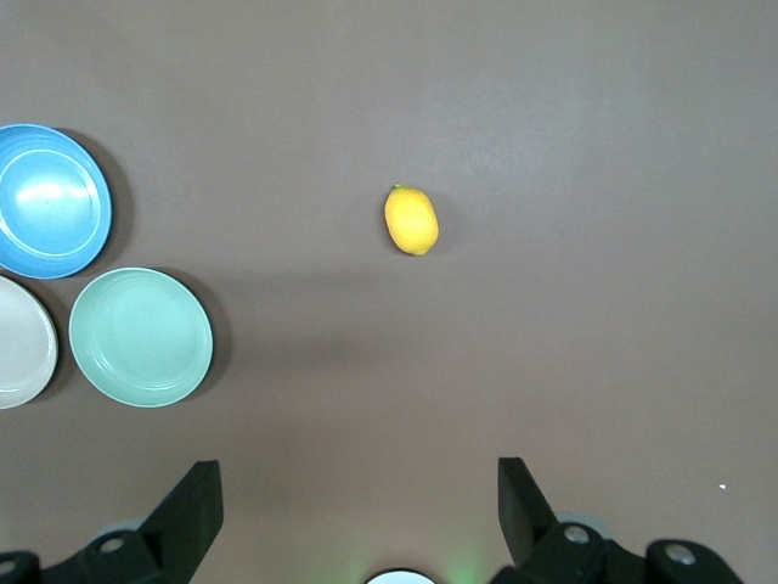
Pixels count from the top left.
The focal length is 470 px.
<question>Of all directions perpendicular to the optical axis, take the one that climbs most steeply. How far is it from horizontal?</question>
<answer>~11 degrees.</answer>
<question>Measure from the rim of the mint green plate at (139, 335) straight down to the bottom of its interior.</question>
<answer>~15 mm.</answer>
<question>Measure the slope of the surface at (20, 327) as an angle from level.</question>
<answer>~1 degree.</answer>
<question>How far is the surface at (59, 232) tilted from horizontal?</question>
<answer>~3 degrees.</answer>
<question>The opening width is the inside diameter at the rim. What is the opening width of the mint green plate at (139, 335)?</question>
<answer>~182 mm.</answer>
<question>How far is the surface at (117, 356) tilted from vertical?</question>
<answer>~84 degrees.</answer>
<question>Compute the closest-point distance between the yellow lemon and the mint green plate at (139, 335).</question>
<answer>~275 mm.</answer>
